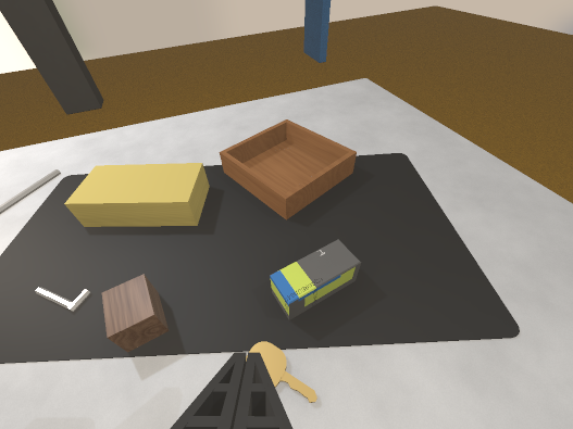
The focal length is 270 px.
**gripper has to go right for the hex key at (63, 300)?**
No

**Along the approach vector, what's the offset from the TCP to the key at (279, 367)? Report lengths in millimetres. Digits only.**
72

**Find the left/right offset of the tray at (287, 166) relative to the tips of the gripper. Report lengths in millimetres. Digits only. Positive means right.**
26

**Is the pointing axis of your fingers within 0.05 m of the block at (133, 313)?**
No

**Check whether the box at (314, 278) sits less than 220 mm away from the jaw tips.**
Yes

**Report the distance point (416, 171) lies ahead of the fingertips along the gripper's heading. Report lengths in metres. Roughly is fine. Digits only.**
0.23

